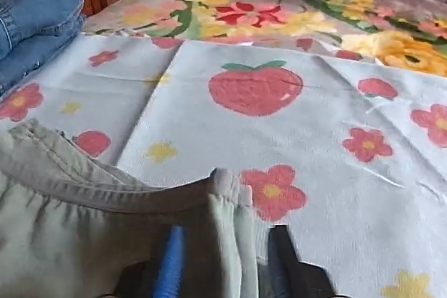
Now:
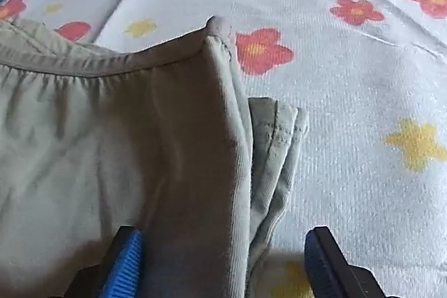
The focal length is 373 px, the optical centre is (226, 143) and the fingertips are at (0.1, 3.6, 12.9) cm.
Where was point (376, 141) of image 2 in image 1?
[375, 294]
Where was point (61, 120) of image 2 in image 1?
[85, 249]
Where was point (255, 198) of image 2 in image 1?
out of view
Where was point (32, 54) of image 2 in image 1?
[55, 178]
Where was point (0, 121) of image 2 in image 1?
[26, 241]
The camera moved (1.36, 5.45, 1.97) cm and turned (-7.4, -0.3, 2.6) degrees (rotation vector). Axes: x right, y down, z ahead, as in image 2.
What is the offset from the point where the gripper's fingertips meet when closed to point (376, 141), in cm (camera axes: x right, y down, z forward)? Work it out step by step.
Match in image 1: (375, 294)
Lens distortion: too large to triangulate
Depth by eye ≈ 16.2 cm
Right of the camera ≈ 6.9 cm
Down from the camera ≈ -0.1 cm
Offset = (right, down, depth) - fingertips = (6.9, -0.1, 16.2) - (0.1, 3.6, 12.9) = (6.8, -3.7, 3.3) cm
Is that point where the fingertips would close? no
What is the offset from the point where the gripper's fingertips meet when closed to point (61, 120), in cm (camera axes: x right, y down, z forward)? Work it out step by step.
Match in image 1: (85, 249)
Lens distortion: too large to triangulate
Depth by eye ≈ 16.1 cm
Right of the camera ≈ -7.7 cm
Down from the camera ≈ -1.1 cm
Offset = (right, down, depth) - fingertips = (-7.7, -1.1, 16.1) - (0.1, 3.6, 12.9) = (-7.8, -4.7, 3.2) cm
Is that point where the fingertips would close? no
